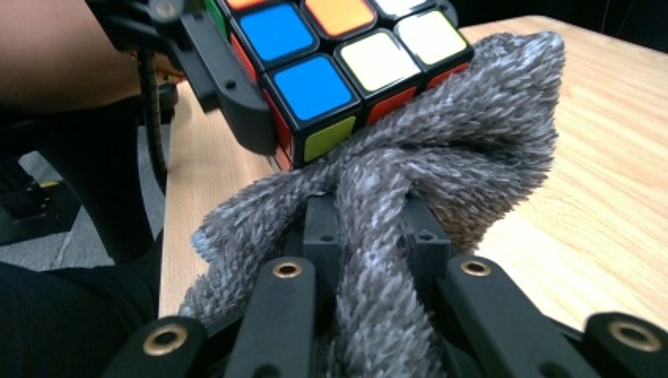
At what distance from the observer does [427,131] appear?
0.09 meters

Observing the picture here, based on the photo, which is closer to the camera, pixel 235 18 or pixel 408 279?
pixel 408 279

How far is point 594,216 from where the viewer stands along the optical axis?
23.5 cm

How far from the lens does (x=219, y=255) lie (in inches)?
3.82

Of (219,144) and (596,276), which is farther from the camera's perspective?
(219,144)

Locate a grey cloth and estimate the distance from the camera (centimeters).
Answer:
(440, 166), 9.3 centimeters

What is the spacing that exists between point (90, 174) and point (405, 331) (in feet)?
1.37

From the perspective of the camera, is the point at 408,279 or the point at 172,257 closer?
the point at 408,279

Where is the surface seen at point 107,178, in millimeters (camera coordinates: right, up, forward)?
(-254, 13, 383)

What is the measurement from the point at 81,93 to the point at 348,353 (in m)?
0.32

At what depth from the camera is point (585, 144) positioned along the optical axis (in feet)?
0.97

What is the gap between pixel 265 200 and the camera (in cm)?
9.6

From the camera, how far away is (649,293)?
19.1cm

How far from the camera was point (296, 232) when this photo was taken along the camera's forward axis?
9.3cm

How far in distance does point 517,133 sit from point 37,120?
15.32 inches

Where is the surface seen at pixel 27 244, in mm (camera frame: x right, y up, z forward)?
(-991, -179, 1103)

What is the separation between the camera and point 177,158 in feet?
1.04

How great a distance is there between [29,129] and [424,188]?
1.232 ft
